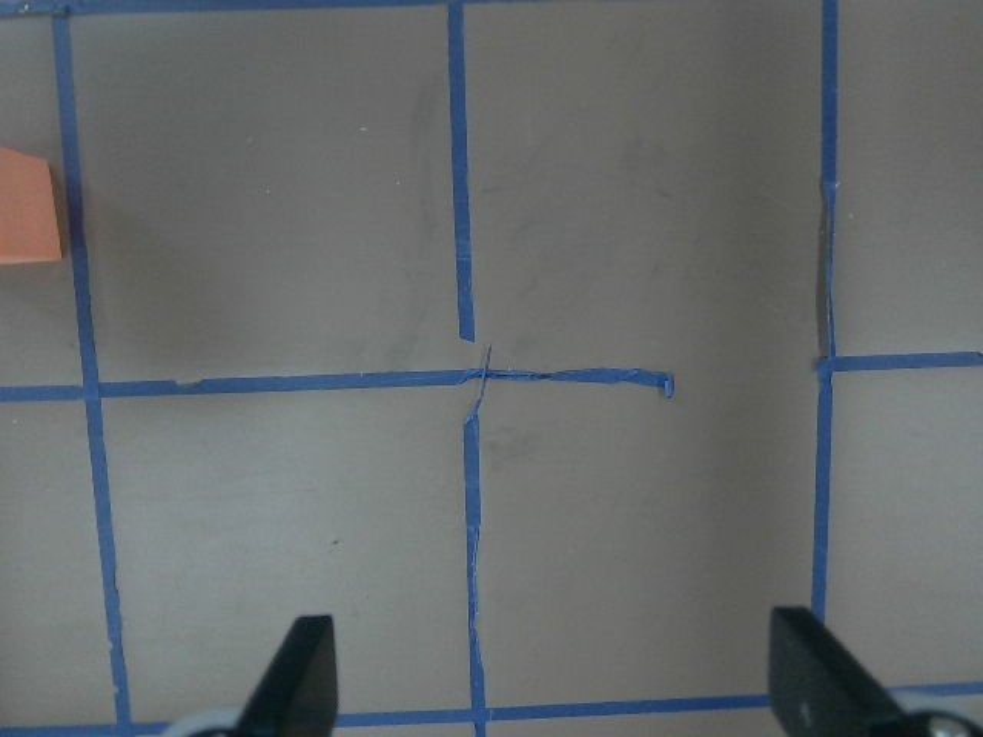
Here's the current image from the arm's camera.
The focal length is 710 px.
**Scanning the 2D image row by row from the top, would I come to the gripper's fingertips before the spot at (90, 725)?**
Yes.

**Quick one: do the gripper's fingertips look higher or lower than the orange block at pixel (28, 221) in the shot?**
The gripper's fingertips are lower in the shot.

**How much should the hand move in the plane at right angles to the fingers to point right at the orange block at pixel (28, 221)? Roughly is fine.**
29 centimetres left and 12 centimetres up to line up with the orange block at pixel (28, 221).

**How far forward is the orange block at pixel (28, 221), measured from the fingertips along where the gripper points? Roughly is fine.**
Roughly 27 centimetres ahead of the tips.

